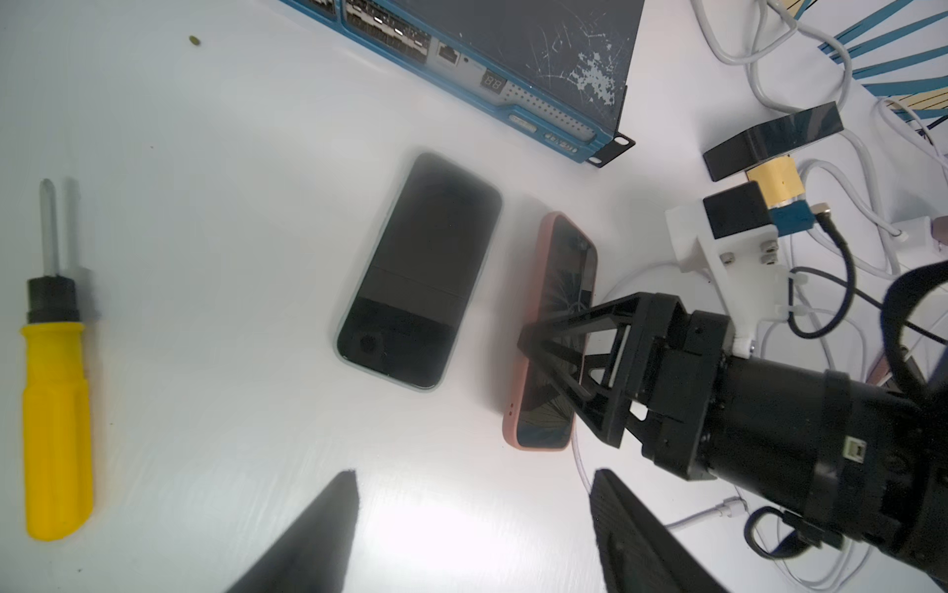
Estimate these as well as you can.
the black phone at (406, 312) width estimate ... 6.9 cm
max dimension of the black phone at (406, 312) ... 14.6 cm
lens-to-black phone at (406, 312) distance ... 21.6 cm
